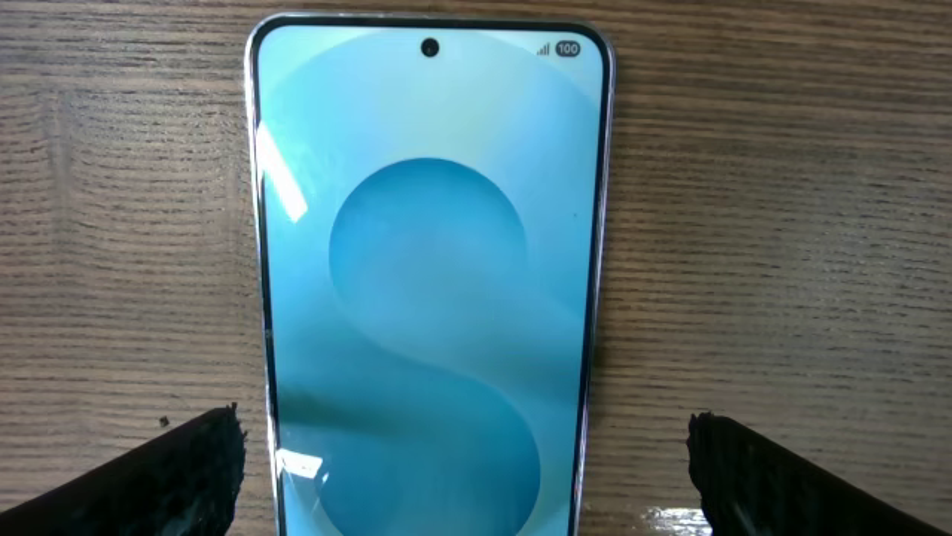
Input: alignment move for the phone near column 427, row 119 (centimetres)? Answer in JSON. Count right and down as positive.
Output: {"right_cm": -0.9, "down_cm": -5.7}
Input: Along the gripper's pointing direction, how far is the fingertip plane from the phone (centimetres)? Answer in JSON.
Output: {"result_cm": 2.8}
